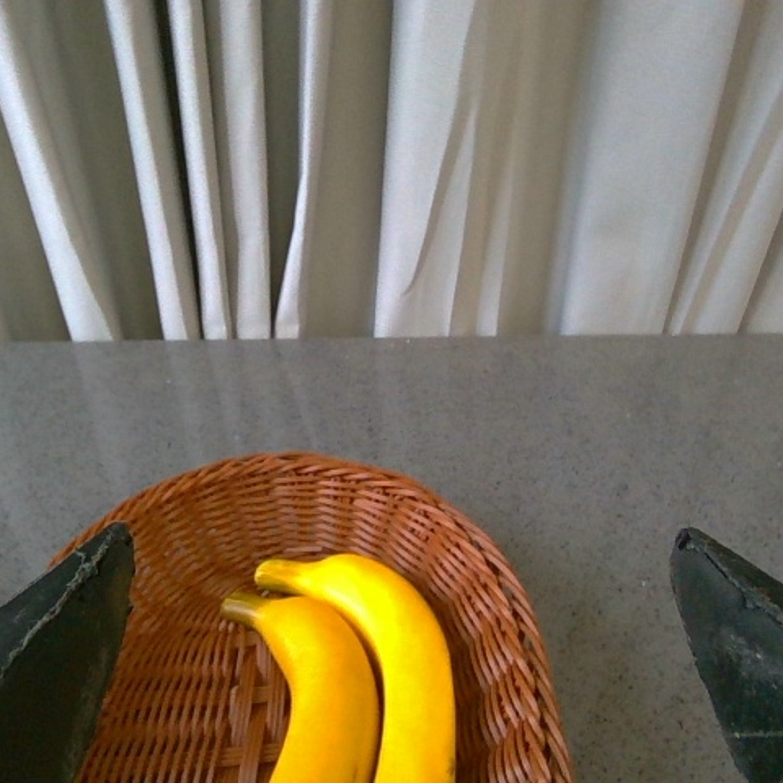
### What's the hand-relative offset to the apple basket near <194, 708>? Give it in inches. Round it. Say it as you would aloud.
three inches left / eight inches down / five inches forward

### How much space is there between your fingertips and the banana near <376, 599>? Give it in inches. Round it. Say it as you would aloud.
nine inches

